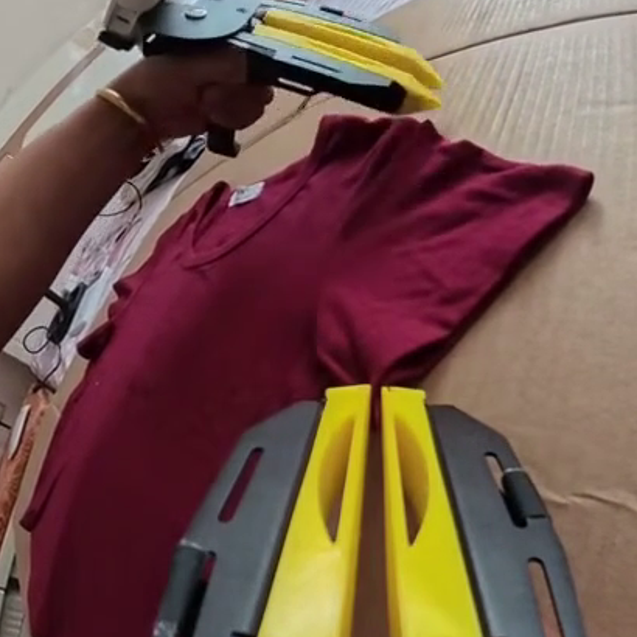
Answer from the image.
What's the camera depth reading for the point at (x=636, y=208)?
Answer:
0.191 metres, roughly.
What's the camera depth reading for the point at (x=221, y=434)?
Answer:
0.308 metres, roughly.
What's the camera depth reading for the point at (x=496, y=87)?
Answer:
0.348 metres, roughly.
